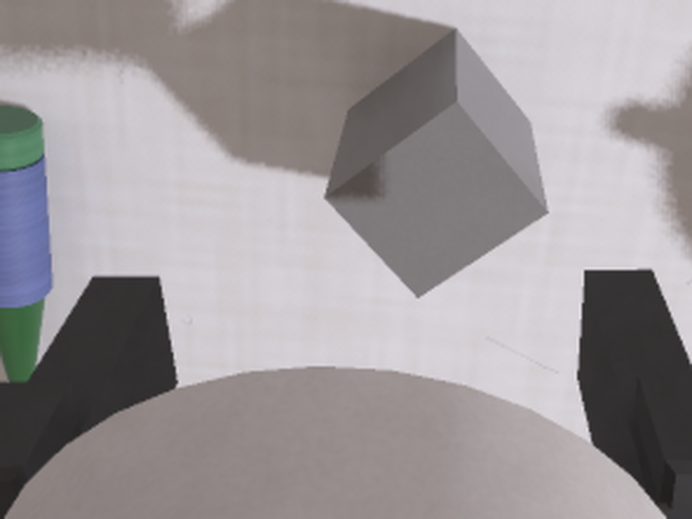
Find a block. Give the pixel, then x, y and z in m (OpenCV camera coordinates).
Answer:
[437,167], at (0.018, -0.018, 0.176)

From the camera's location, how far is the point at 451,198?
7.06 inches

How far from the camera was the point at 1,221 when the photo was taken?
0.745ft

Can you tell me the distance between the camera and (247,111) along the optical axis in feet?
0.74

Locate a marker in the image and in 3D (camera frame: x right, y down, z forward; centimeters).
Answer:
(8, 226), at (-8.0, -0.8, 22.8)

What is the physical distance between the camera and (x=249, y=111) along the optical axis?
0.23m

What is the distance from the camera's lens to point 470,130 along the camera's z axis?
0.563 ft

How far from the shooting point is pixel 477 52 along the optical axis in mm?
212

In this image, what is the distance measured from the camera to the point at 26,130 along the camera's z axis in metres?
0.22

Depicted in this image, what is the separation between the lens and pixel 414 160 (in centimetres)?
17.6
